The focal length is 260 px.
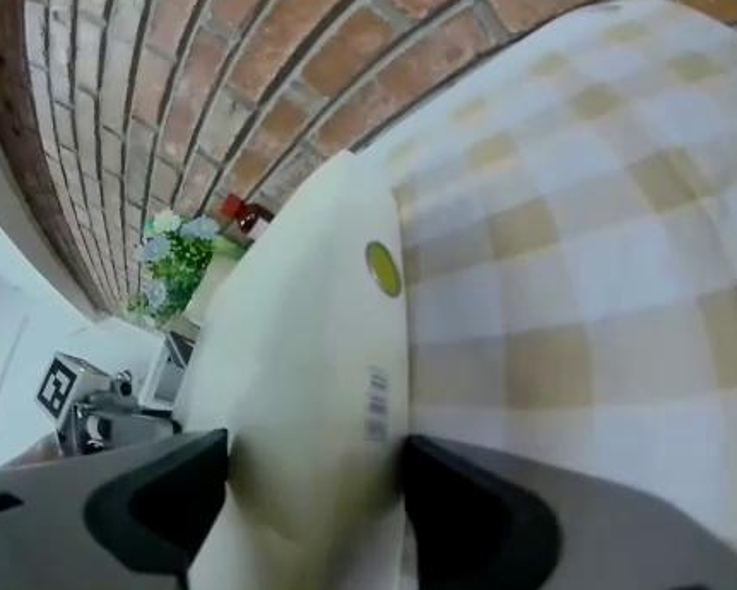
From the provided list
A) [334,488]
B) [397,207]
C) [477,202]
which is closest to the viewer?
[334,488]

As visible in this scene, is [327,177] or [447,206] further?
[447,206]

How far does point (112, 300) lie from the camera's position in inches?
45.28

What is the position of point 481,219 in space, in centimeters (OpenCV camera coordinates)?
(6.5, -4.2, 14.5)

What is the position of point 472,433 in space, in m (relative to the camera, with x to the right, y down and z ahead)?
(0.045, 0.056, 0.100)

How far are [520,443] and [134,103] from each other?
0.51 m

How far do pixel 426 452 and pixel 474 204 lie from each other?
0.14 meters

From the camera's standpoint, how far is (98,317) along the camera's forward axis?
62.33 inches

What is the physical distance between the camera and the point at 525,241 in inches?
4.75

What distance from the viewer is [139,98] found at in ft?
0.71

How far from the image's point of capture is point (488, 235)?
13.7cm

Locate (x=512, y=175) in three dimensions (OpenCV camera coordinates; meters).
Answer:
(0.086, -0.069, 0.141)

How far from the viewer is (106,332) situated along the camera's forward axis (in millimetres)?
1664

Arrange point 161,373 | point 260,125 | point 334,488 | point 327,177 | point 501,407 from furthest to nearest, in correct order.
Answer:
point 161,373, point 260,125, point 327,177, point 501,407, point 334,488

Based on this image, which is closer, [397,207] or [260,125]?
[397,207]

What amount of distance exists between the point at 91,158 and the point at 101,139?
3.09 inches

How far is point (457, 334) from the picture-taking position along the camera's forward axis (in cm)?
12.5

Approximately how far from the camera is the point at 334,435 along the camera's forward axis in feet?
0.24

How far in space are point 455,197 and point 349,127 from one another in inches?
7.48

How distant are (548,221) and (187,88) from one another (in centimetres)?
38.5

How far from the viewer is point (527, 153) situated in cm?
13.8

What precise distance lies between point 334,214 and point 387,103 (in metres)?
0.22

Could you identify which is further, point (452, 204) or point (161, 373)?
point (161, 373)
